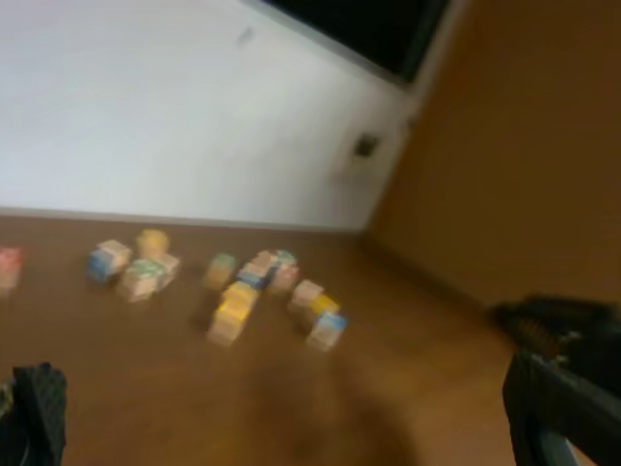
Which is nearer in depth, pixel column 220, row 79 or pixel column 295, row 153?
Pixel column 220, row 79
Who's farther from the camera here, pixel column 325, row 216 or pixel column 243, row 197?
Pixel column 325, row 216
What depth does the camera see pixel column 31, row 139 at?
52.0 cm
closer one? pixel column 356, row 171 / pixel column 470, row 351
Pixel column 470, row 351
Please determine how far apart pixel column 31, row 139 and pixel column 220, row 79 are.
29.8 cm
In three-dimensional space, how far apart are pixel column 325, row 216 and pixel column 356, row 171?
13.5 cm
